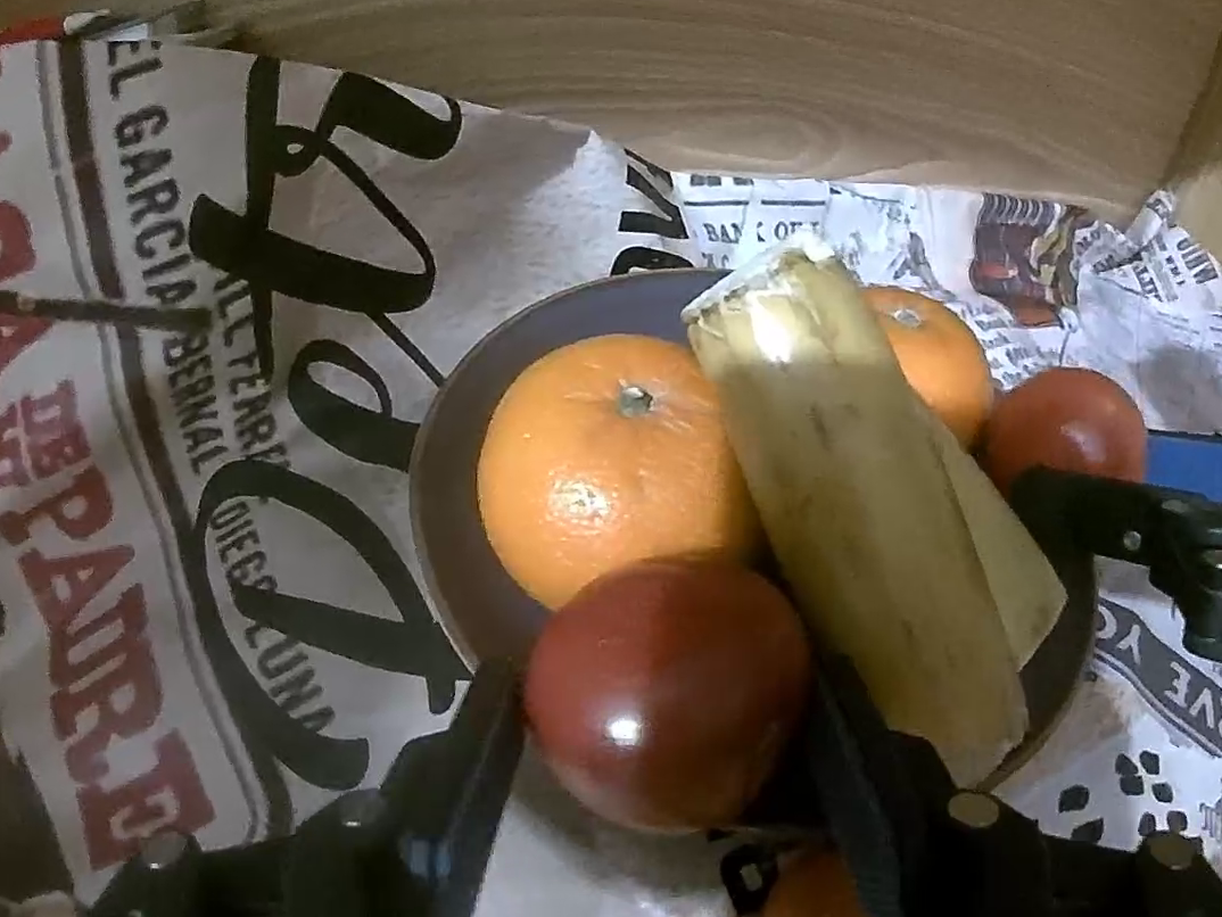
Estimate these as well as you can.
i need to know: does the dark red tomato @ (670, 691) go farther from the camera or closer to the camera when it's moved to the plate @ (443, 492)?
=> farther
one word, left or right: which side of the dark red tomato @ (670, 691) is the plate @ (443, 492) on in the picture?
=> left
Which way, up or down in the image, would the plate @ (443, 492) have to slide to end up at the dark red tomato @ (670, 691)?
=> down
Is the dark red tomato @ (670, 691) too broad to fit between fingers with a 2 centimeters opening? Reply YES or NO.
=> YES
